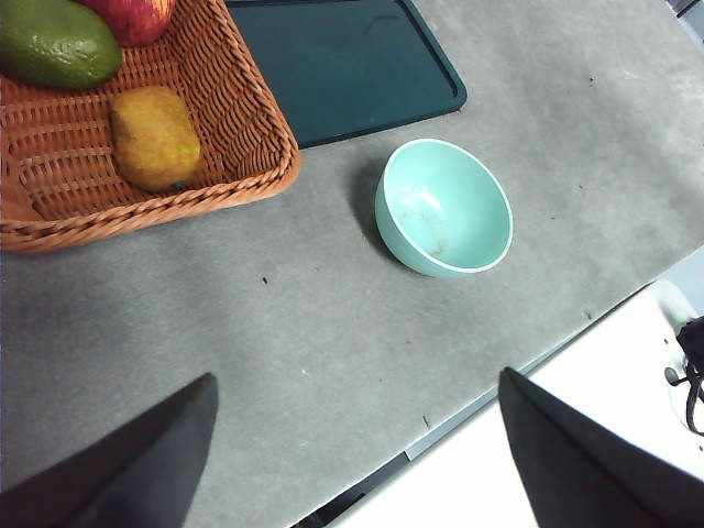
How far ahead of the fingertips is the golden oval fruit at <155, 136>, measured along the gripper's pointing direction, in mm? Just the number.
227

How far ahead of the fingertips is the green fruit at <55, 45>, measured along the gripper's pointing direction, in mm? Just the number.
234

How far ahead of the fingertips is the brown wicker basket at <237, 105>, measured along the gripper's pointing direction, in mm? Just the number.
277

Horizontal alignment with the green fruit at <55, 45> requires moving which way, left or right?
left

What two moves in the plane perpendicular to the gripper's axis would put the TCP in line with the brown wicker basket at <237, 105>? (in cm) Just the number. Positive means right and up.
[-9.1, 5.2]

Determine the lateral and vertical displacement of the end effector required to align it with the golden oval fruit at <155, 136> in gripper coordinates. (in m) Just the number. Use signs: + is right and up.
[-0.133, 0.035]

